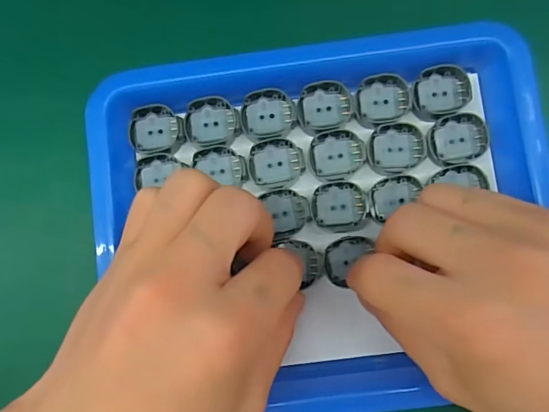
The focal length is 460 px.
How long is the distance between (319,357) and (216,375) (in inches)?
3.84

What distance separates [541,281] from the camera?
15.0 centimetres

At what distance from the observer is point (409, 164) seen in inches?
9.14

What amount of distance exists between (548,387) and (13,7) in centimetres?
40.0

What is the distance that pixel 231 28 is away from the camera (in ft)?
1.637

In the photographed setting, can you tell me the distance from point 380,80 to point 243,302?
0.469 feet

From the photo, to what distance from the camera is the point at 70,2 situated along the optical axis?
38.2cm

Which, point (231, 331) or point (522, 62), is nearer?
point (231, 331)

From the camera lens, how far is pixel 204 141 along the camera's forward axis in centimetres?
23.8

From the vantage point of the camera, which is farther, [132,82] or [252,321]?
[132,82]

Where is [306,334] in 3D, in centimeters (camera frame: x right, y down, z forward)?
(1.6, 6.6, 23.4)

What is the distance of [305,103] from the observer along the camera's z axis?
0.237 m

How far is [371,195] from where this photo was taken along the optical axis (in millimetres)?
231

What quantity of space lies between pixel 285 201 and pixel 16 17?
267 millimetres

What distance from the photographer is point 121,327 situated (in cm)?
15.2

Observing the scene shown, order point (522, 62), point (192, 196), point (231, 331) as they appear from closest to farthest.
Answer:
point (231, 331), point (192, 196), point (522, 62)

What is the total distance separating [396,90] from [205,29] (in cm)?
31.3

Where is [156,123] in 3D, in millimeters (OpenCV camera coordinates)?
(-62, -43, 241)

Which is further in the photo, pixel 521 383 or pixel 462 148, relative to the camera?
pixel 462 148

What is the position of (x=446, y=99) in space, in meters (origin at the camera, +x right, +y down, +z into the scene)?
(0.088, -0.055, 0.234)

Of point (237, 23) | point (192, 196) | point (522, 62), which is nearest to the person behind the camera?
point (192, 196)

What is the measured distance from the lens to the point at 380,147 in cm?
23.4

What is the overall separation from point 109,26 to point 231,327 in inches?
14.43
